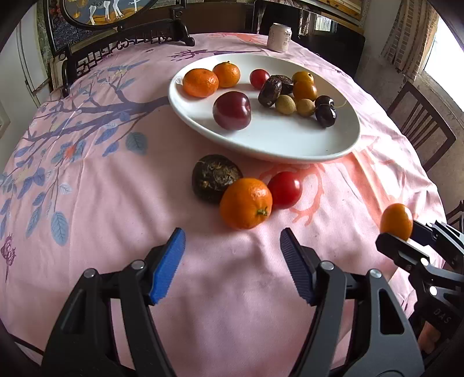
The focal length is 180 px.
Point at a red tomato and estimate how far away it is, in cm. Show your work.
Location: (286, 189)
Endpoints: (281, 171), (290, 207)
Size in pixels = √((290 − 281)² + (207 − 171)²) = 37 px
Real size ≈ 2.9 cm
Distance = focal length × real size / size in pixels = 180 × 2.9 / 37 = 14.1 cm
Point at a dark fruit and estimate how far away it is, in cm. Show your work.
Location: (215, 181)
Endpoints: (196, 195), (228, 159)
Size in pixels = √((228 − 196)² + (195 − 159)²) = 48 px
Real size ≈ 3.9 cm
Distance = focal length × real size / size in pixels = 180 × 3.9 / 48 = 14.6 cm
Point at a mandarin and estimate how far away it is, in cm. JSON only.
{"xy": [246, 203], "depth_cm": 11.4}
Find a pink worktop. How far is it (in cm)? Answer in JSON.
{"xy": [87, 232], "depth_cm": 11.7}
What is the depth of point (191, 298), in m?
0.10
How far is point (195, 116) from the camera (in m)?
0.18
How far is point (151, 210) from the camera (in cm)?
13.7
